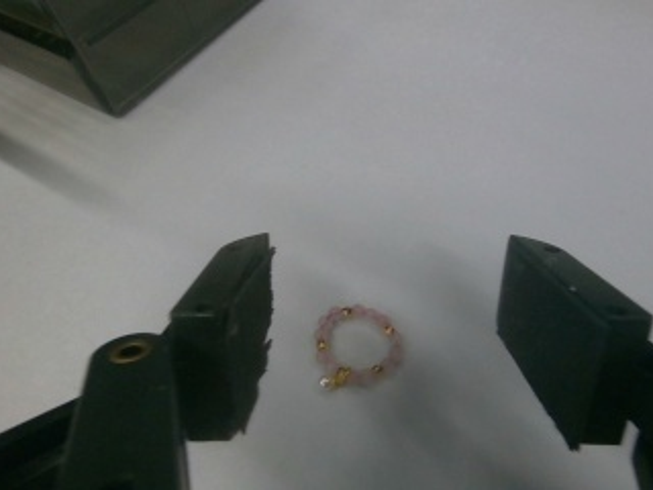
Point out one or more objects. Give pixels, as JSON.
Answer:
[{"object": "tiny pink bead ring", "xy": [356, 346]}]

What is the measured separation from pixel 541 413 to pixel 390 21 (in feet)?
0.67

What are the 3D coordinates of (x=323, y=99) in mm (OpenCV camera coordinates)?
(-1, -68, 207)

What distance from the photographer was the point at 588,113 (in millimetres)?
188

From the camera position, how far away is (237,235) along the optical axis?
0.17m

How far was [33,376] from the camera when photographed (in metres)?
0.15

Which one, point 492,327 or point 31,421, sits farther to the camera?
point 492,327

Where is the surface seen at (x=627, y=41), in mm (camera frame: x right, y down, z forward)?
(147, -99, 210)

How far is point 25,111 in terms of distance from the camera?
0.22 metres

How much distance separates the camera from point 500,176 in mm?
173

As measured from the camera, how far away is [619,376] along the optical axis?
2.67 inches

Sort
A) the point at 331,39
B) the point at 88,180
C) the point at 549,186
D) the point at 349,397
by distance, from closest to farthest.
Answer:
the point at 349,397
the point at 549,186
the point at 88,180
the point at 331,39

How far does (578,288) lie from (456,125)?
0.13 meters

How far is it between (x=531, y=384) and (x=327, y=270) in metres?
0.08

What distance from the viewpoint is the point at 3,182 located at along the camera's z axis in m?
0.20

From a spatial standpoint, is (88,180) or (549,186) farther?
(88,180)

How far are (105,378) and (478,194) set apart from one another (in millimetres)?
145

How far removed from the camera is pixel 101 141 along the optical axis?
20.5 centimetres
